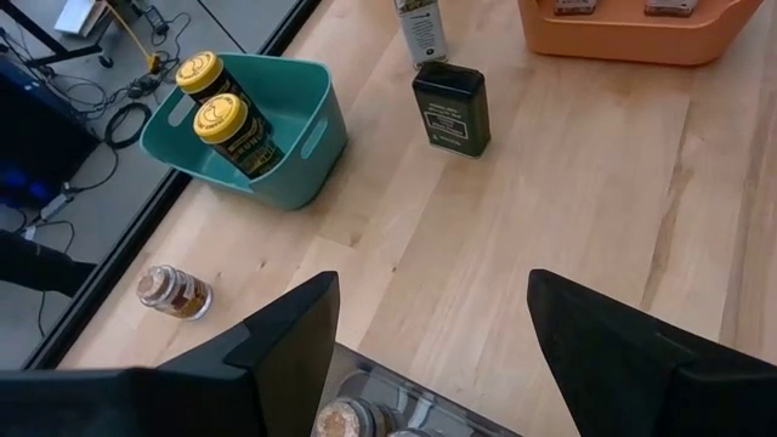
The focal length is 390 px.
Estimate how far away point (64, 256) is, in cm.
135.7
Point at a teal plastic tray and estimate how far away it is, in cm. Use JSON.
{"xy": [287, 84], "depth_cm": 43.8}
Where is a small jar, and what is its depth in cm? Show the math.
Position in the image: (171, 291)
Endpoints: (141, 279), (209, 306)
Size in pixels = sqrt((209 - 141)**2 + (306 - 279)**2) = 73 px
True size ~ 6.5 cm
Depth = focal length * true size / size in pixels = 390 * 6.5 / 73 = 34.7 cm
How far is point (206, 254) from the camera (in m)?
0.422
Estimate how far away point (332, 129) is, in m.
0.396
